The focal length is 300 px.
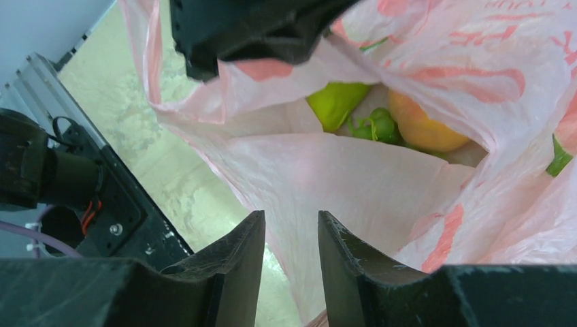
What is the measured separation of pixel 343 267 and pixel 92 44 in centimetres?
55.1

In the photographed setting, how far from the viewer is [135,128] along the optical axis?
387 mm

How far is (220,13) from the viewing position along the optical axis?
9.9 centimetres

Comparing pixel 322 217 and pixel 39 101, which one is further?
pixel 39 101

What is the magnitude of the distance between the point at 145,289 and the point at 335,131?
269 mm

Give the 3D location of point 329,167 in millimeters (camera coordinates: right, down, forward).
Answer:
(29, 0, 243)

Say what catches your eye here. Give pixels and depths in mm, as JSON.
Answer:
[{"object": "orange-pink peach", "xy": [421, 131], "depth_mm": 235}, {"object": "lime-green apple", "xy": [337, 103], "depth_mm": 276}, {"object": "black base rail", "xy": [118, 218], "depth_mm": 347}]

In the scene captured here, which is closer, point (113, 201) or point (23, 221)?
point (113, 201)

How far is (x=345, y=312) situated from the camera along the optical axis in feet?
0.217

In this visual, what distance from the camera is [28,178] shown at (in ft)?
0.914

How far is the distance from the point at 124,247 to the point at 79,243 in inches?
2.89

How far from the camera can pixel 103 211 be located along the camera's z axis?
0.357m

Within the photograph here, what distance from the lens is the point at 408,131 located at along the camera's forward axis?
241mm

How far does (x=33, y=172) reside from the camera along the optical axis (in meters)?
0.283

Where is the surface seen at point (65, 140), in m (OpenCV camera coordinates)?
(-0.318, -0.038, 0.407)

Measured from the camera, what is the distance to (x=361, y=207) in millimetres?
234

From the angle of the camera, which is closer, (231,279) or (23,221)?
(231,279)

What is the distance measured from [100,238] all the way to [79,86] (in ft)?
0.808
